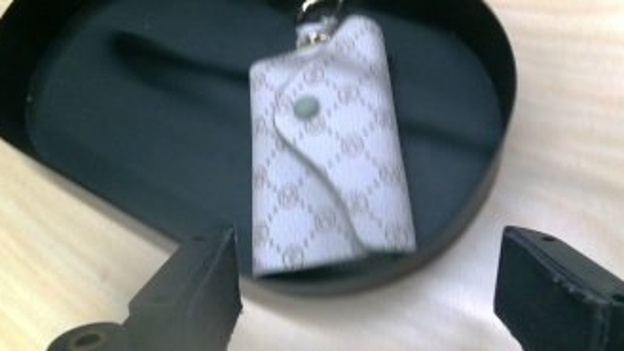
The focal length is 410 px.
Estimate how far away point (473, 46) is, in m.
0.18
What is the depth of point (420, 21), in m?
0.20
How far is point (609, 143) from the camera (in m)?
0.16
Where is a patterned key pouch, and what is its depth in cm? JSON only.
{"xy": [329, 150], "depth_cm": 15.5}
